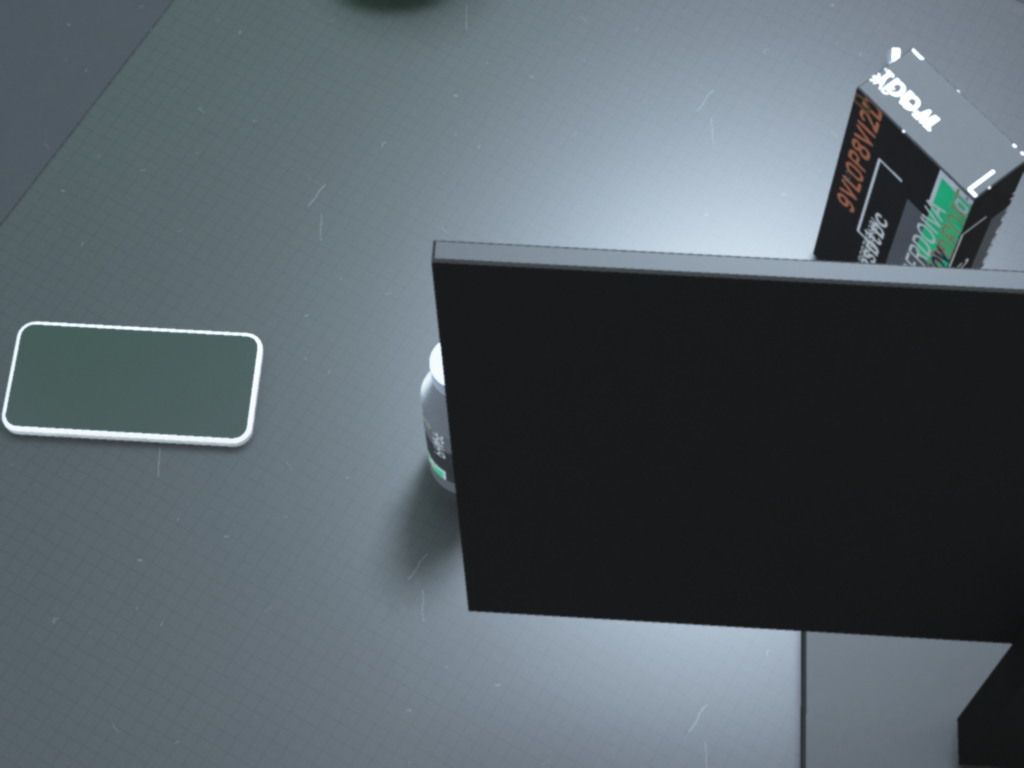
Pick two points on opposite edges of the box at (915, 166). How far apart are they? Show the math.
Actual size ~ 9.9 cm
Opposite edges: (841, 147), (1014, 193)
Size in the image = sqrt((1014 - 841)**2 + (193 - 147)**2) = 179 px
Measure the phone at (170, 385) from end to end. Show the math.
Actual size ~ 14.5 cm
Opposite edges: (10, 376), (257, 391)
Size in the image = sqrt((257 - 10)**2 + (391 - 376)**2) = 247 px
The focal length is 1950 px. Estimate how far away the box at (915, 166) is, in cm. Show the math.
Distance from the camera = focal length * actual size / size in the image = 1950 * 9.9 / 179 = 107.8 cm
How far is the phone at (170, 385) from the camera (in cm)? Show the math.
Distance from the camera = focal length * actual size / size in the image = 1950 * 14.5 / 247 = 114.5 cm
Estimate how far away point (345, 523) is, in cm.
110.4
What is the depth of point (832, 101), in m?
1.22
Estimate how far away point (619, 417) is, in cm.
71.5
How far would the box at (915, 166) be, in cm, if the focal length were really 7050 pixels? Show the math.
Distance from the camera = focal length * actual size / size in the image = 7050 * 9.9 / 179 = 389.9 cm
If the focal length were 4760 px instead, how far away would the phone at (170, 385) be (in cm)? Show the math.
Distance from the camera = focal length * actual size / size in the image = 4760 * 14.5 / 247 = 279.4 cm
